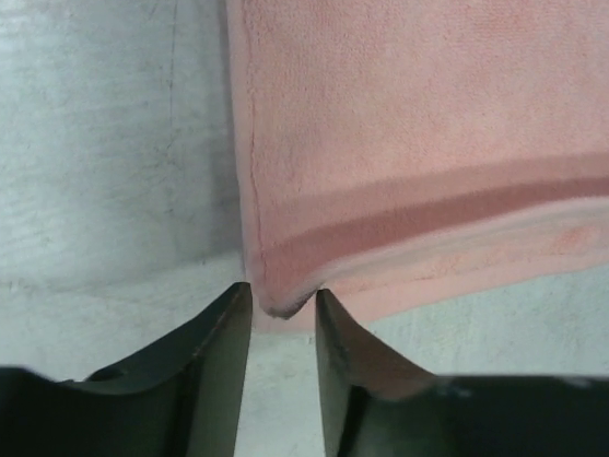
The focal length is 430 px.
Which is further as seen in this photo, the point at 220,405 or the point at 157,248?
the point at 157,248

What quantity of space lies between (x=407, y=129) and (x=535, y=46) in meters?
0.065

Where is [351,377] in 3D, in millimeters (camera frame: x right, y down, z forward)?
(8, 25, 72)

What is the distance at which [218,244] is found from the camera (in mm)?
172

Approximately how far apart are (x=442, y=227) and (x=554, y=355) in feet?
0.600

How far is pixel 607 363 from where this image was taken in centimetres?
33.6

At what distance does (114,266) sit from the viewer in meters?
0.161

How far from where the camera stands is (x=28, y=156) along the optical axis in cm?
13.6

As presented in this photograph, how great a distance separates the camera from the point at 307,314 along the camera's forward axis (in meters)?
0.204

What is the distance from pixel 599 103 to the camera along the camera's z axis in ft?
0.679

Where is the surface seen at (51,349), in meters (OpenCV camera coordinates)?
(-0.100, 0.048, 0.165)

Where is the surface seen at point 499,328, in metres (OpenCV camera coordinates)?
(0.120, 0.062, 0.265)

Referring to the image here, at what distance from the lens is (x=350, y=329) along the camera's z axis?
0.331 ft

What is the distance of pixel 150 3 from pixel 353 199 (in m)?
0.101

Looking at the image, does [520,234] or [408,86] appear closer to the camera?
[408,86]

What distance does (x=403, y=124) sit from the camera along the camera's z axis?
176mm

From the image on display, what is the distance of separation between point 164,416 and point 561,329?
1.013ft

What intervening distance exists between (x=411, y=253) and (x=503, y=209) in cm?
5.1

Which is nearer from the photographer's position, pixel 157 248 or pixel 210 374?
pixel 210 374

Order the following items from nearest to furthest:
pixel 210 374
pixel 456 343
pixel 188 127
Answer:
pixel 210 374 → pixel 188 127 → pixel 456 343

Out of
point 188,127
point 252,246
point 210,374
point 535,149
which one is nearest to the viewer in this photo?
point 210,374

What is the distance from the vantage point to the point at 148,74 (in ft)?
0.456

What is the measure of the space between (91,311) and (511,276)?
0.214 m
